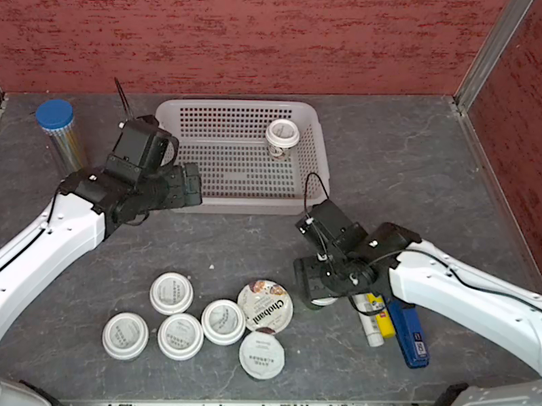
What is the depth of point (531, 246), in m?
1.028
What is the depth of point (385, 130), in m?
1.174
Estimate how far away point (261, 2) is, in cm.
105.7
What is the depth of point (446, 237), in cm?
99.9
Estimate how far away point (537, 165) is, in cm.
101.0
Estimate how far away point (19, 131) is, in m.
1.183
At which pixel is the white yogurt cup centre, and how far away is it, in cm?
(224, 321), 82.0 cm
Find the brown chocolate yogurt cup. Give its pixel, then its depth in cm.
(266, 305), 84.4 cm
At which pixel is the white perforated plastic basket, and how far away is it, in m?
(227, 140), 1.130 m
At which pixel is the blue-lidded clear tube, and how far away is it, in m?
(55, 114), 0.916 m
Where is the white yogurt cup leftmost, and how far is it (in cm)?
(125, 336), 80.1 cm
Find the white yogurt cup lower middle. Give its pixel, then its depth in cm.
(180, 336), 80.0 cm
